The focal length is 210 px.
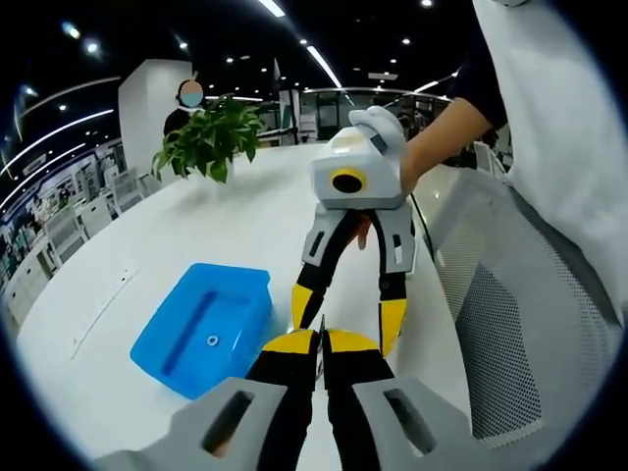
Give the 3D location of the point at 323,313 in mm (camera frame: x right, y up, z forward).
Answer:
(6, -95, 242)

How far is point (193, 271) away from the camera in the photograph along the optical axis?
0.24 meters

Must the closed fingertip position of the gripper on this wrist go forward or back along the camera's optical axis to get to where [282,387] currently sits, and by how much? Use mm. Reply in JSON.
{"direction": "back", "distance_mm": 61}

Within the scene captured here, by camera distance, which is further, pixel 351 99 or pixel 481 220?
pixel 351 99

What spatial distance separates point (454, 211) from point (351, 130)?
0.28m

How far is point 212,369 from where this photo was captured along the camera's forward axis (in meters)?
0.17

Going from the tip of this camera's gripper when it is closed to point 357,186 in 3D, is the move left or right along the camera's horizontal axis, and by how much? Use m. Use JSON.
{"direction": "right", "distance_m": 0.027}

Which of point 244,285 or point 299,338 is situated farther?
point 244,285

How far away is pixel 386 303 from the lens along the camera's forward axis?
0.496 ft

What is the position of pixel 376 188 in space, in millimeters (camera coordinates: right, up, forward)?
(46, 37, 156)

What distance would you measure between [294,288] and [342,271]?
13.2cm

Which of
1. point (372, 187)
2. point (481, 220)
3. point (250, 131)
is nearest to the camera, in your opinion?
point (372, 187)

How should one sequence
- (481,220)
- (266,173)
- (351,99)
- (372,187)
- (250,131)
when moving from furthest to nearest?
(351,99) > (266,173) > (250,131) > (481,220) > (372,187)

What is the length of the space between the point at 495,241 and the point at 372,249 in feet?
0.70

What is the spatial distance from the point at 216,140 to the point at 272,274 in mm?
447

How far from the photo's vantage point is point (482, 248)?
10.35 inches

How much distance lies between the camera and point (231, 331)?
216 millimetres

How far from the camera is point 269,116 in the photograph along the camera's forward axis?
4.68 meters

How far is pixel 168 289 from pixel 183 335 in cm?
11.6

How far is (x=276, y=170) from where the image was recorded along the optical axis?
2.926 ft

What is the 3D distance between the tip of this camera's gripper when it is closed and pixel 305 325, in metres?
0.07

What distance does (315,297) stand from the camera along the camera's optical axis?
180mm

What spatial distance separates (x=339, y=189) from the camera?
0.531 feet

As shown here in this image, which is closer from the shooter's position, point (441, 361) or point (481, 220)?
point (441, 361)

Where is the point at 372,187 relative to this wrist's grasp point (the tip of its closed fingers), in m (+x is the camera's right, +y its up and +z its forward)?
(0.039, 0.096, 0.039)

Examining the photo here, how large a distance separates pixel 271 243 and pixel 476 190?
1.277 ft

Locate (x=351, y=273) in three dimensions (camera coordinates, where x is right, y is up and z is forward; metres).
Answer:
(0.049, -0.055, 0.301)
